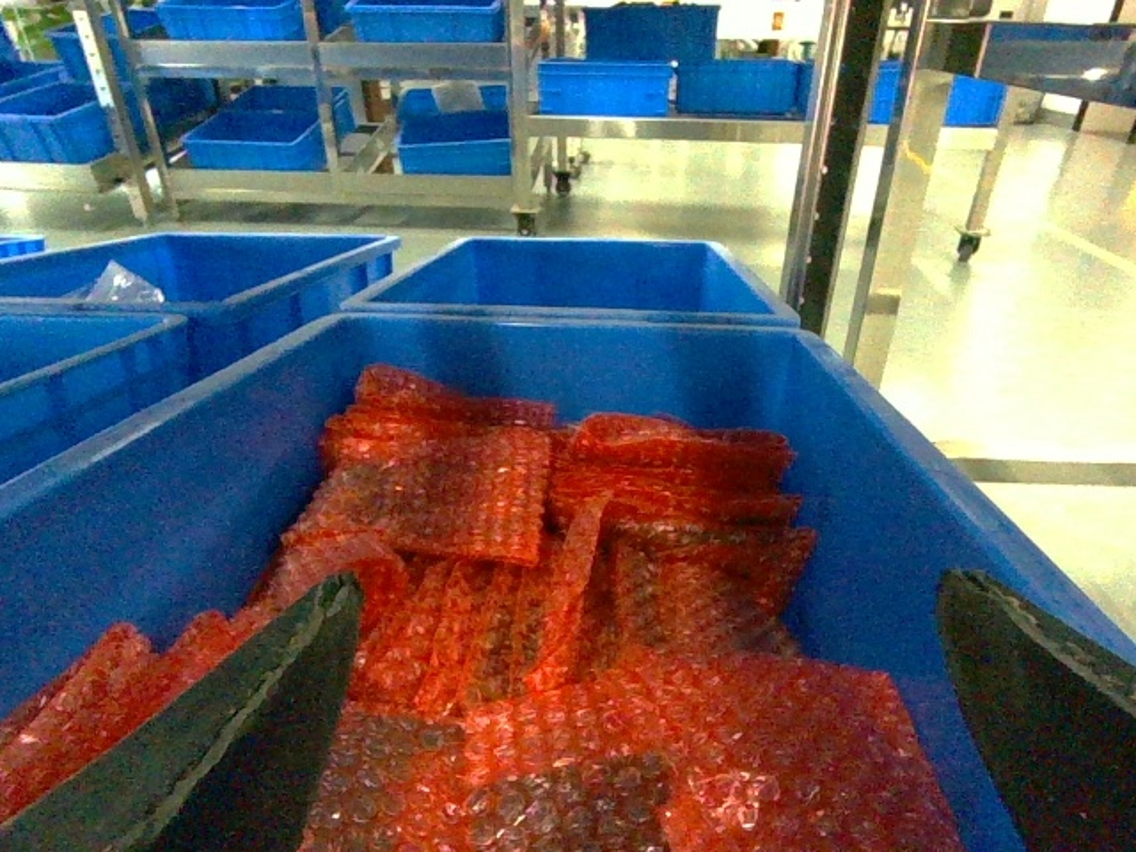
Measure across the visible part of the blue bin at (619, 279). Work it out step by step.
Real span ≈ 34.5 cm
Opposite edges: (401, 273), (764, 284)
Span in pixels = √((764 - 401)² + (284 - 273)²) = 363 px
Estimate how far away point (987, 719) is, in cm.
8.9
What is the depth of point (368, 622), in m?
0.303
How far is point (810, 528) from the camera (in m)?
0.408
